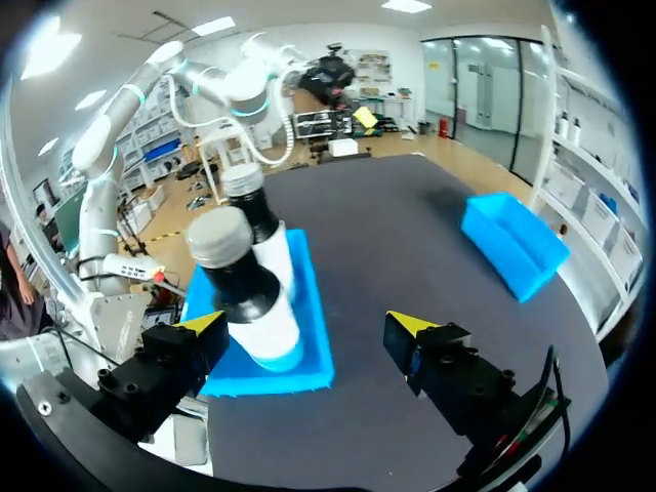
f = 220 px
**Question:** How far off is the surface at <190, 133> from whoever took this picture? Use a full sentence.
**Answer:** The depth of the surface at <190, 133> is 3201 mm.

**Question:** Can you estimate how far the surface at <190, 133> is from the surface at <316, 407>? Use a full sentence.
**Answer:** The straight-line distance between the surface at <316, 407> and the surface at <190, 133> is 4401 mm.

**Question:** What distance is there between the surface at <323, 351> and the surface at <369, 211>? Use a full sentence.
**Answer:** The real-world distance between the surface at <323, 351> and the surface at <369, 211> is approximately 348 mm.

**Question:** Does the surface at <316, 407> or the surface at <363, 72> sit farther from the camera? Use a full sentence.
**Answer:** In this photo, of the surface at <316, 407> and the surface at <363, 72>, the more distant one is the surface at <363, 72>.

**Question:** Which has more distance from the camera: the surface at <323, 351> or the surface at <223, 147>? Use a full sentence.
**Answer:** Depth comparison of the surface at <223, 147> and the surface at <323, 351>: the farther is the surface at <223, 147>.

